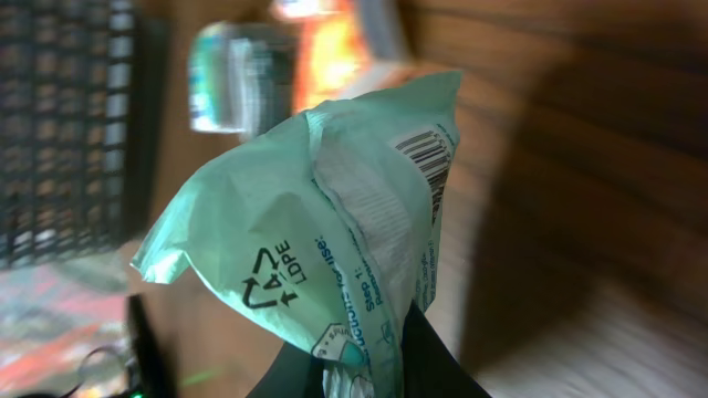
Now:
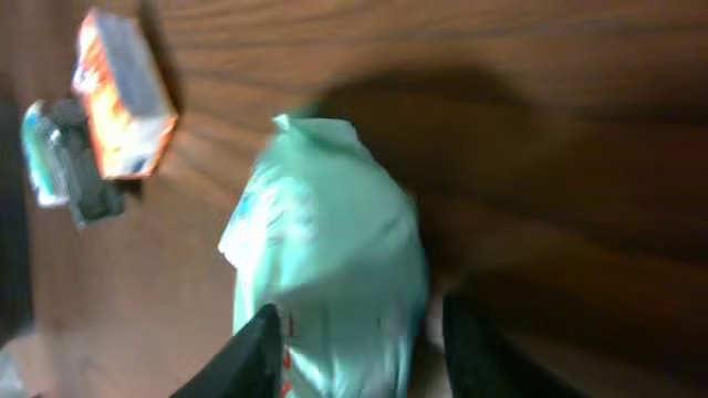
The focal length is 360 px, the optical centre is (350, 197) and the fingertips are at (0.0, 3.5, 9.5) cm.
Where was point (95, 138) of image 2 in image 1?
[306, 71]
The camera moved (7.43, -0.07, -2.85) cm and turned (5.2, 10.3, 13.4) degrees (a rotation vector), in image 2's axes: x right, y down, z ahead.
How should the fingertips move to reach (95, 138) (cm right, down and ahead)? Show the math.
Match in image 1: (306, 71)
Lens distortion: small
Corrected for the turn = (306, 71) rotated by (-5.2, -10.3, -13.4) degrees = (215, 123)
Disparity in x = 215 − 95 = 120 px
Pixels from centre = 215 − 350 = -135 px
Depth = (focal length × move right − pixels from centre × move ahead) ÷ disparity = (360 × 7.43 − (-135) × (-2.85)) ÷ 120 = (2674.8 − 384.75) ÷ 120 = 2290.05 ÷ 120 = 19.1 cm
Right of the camera = (x − centre x) × depth ÷ focal length = (95 − 350) × 19.1 ÷ 360 = -13.5 cm
Down from the camera = (y − centre y) × depth ÷ focal length = (138 − 197) × 19.1 ÷ 360 = -3.1 cm
From the fingertips = (right, down, depth) − fingertips = (-13.5, -3.1, 19.1) − (0.0, 3.5, 9.5) = (-13.5, -6.6, 9.6) cm
Between the fingers? no
